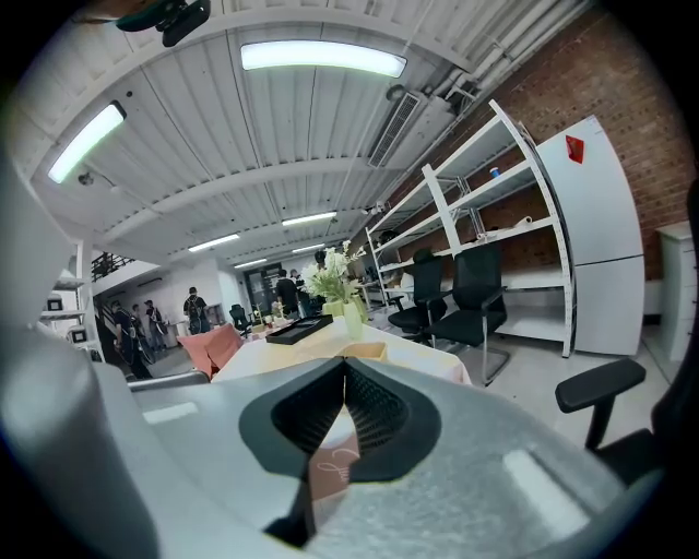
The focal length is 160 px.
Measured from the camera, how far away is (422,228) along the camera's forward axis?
2096 millimetres

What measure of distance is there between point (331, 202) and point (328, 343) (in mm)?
3775

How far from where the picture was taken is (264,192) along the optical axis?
8.679 ft

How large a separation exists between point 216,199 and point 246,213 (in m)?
0.794

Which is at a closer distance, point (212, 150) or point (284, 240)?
point (212, 150)

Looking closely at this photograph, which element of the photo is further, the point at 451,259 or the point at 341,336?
the point at 451,259

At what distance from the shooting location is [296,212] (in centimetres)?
376.2

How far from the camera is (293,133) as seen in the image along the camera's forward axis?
5.318ft

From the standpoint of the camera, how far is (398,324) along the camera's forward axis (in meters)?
1.674

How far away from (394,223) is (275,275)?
3656 mm

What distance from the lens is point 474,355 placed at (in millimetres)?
1233

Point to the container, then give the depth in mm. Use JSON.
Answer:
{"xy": [366, 351], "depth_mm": 373}

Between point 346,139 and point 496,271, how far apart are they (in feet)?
7.824

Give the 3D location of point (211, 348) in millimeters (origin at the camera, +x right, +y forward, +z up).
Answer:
(-1338, 1291, -719)

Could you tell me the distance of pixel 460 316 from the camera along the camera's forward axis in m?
1.241

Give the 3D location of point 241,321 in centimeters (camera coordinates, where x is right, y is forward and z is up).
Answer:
(-324.6, 454.9, -140.5)

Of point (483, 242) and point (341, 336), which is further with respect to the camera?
point (483, 242)

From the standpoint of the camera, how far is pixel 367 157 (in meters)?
2.408
